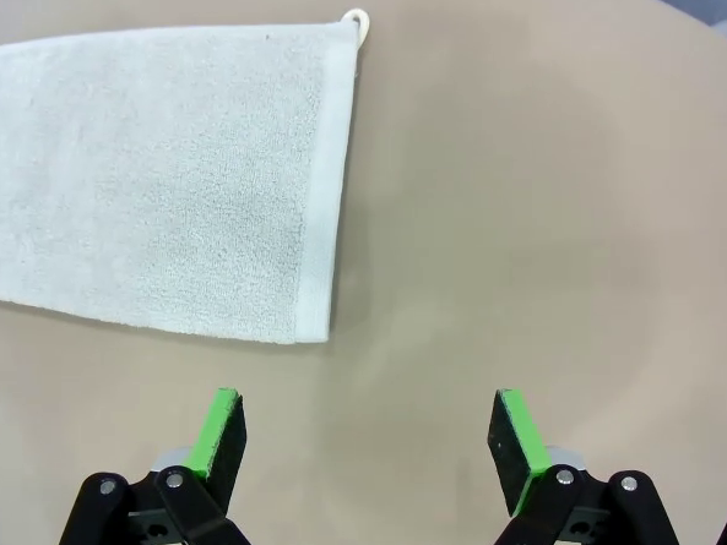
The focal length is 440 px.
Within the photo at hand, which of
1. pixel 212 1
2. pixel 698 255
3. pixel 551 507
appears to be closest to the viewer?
pixel 551 507

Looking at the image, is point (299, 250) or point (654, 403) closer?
point (299, 250)

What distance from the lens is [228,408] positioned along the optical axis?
0.118m

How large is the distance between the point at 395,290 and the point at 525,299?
80 mm

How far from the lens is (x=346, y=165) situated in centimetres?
24.6

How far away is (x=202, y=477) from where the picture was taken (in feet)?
0.305

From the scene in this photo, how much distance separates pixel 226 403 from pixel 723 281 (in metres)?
0.352

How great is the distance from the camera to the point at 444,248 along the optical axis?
25.2 cm

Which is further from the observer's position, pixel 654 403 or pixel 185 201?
pixel 654 403

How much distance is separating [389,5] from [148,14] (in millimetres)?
156

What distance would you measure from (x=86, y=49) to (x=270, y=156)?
0.157m

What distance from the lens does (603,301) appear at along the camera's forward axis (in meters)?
0.260

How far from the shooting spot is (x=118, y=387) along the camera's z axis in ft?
0.825

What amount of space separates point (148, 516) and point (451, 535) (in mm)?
255

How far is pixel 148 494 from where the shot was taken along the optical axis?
0.286ft

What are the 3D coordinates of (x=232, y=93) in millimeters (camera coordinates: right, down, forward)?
(-77, -105, 238)

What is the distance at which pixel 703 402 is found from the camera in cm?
27.2

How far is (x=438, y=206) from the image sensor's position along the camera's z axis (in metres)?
0.250

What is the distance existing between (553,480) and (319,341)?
0.582ft

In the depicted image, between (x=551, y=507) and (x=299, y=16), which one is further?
(x=299, y=16)

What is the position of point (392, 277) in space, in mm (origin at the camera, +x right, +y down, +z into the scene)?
(17, 3, 253)

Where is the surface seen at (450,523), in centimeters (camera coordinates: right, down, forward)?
(6.1, 17.4, 27.0)

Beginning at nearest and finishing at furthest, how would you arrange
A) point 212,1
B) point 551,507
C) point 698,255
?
point 551,507
point 212,1
point 698,255
